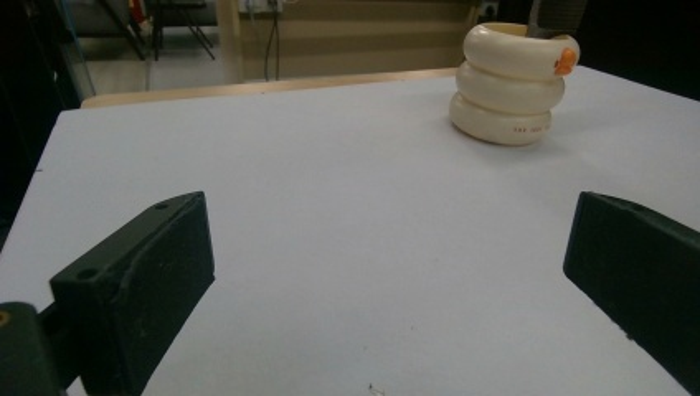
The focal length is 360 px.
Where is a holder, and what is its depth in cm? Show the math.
Position in the image: (510, 83)
Opposite edges: (458, 72), (562, 97)
Size in the image = sqrt((562 - 458)^2 + (97 - 72)^2) = 107 px
True size ≈ 9.8 cm
Distance from the camera = focal length * true size / size in the image = 360 * 9.8 / 107 = 33.0 cm
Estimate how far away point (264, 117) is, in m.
0.37
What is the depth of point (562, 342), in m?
0.18
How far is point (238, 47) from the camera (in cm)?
147.9
